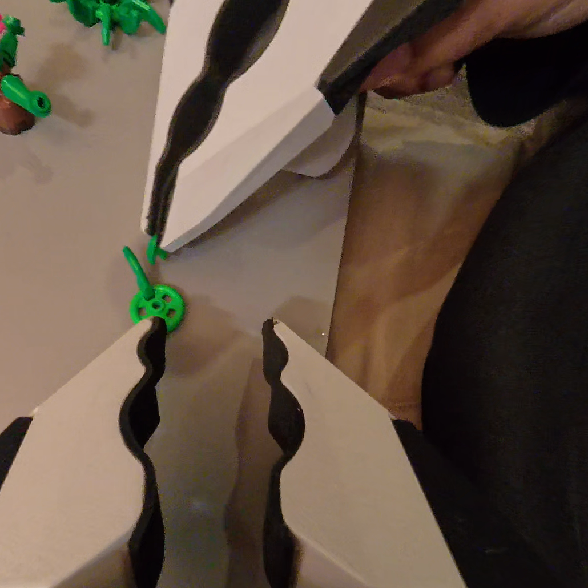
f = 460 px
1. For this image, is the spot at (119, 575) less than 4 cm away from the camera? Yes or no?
No
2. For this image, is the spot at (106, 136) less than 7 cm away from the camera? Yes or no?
No
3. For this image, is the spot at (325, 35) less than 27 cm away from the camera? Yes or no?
Yes
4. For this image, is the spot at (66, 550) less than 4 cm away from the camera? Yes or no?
No
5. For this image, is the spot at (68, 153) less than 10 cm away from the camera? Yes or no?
No
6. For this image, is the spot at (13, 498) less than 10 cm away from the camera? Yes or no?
Yes
